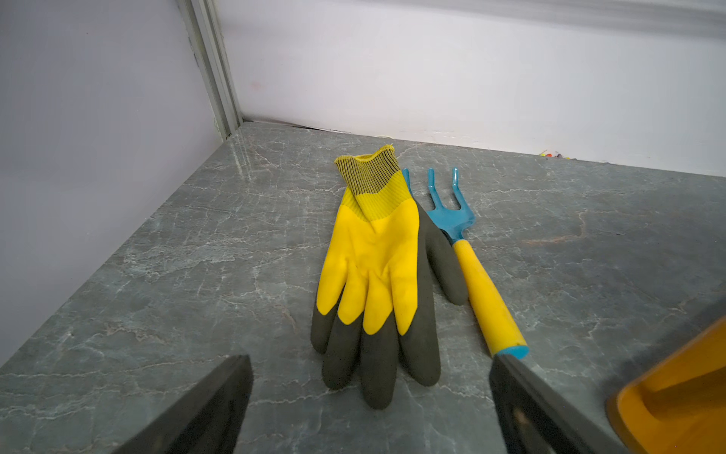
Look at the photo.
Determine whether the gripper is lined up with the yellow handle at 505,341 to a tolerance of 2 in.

No

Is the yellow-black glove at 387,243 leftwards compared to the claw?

No

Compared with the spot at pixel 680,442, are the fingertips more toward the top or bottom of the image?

The fingertips are closer to the top edge than the spot at pixel 680,442.

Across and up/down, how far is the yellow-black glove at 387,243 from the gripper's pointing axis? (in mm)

The gripper should go 19 mm right and 31 mm down.

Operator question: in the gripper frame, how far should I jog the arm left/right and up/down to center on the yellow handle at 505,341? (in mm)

Aligning the claw with the yellow handle at 505,341 in the gripper's own frame takes 98 mm right and 61 mm down.

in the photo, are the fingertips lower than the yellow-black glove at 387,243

Yes.

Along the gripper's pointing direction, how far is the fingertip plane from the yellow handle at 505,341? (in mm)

Estimated 62 mm.

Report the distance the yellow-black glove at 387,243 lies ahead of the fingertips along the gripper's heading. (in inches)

5.4 in in the pointing direction.

